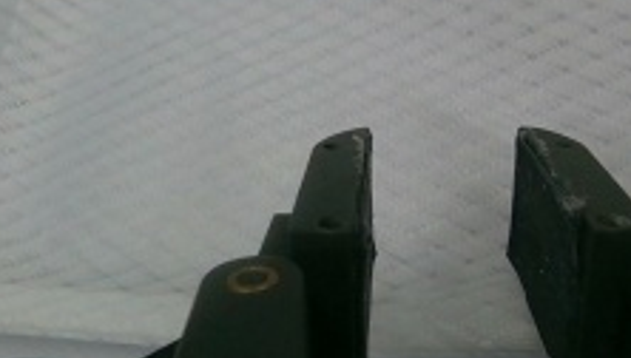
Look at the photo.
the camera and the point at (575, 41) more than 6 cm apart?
Yep.
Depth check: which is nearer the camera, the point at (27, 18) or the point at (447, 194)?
The point at (447, 194).
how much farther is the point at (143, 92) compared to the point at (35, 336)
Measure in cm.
Roughly 2.8 cm.
